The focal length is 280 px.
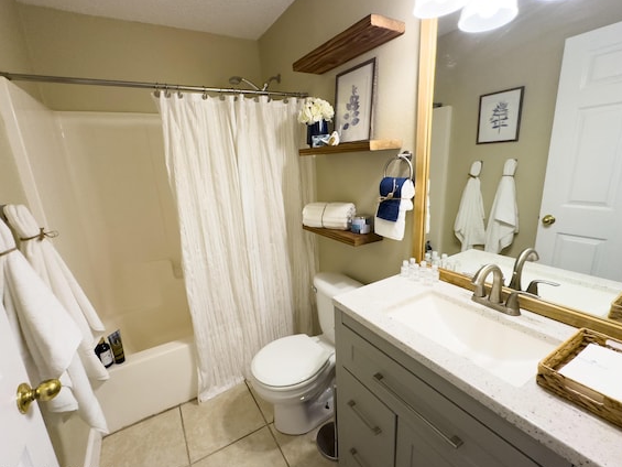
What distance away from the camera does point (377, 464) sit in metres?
1.06

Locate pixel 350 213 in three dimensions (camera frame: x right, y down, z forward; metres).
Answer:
(0.21, -0.11, 1.52)

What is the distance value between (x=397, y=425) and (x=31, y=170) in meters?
1.94

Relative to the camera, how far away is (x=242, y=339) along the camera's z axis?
184 cm

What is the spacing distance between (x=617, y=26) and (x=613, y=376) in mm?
875

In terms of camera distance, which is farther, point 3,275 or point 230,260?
point 230,260

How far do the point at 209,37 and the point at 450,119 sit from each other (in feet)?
6.12

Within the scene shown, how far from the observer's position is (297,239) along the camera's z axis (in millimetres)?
1933

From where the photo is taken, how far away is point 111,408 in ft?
5.00

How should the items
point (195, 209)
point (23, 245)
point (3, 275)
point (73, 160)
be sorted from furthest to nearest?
point (73, 160) > point (195, 209) > point (23, 245) > point (3, 275)

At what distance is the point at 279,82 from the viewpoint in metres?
2.03

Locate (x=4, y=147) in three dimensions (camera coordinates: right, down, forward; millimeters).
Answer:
(-1339, -377, 1168)

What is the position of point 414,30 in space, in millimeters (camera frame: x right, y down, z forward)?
(408, -810, 1144)

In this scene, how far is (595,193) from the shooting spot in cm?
86

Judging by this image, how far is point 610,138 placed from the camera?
2.65ft

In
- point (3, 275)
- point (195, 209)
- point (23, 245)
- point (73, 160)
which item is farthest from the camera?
point (73, 160)

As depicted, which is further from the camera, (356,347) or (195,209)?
(195,209)

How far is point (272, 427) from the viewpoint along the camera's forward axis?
157cm

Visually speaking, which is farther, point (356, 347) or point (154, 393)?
point (154, 393)

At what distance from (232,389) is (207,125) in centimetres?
166

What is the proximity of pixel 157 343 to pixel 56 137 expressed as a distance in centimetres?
162

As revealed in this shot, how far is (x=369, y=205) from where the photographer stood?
1512 millimetres

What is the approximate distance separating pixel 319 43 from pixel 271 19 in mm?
585
